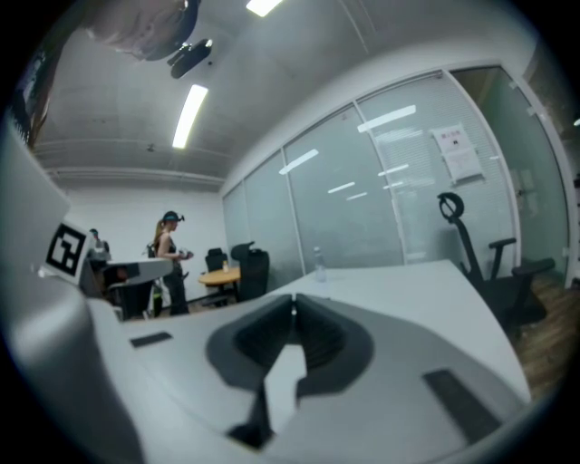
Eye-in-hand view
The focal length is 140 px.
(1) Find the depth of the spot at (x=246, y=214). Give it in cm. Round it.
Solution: 246
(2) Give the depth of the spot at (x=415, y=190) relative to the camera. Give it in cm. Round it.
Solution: 86
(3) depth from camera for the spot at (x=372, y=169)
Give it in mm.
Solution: 1078
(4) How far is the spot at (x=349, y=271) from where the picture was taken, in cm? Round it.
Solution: 94
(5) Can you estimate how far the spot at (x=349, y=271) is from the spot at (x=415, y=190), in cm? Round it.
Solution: 85
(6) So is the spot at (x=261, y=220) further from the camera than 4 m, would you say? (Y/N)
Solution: N
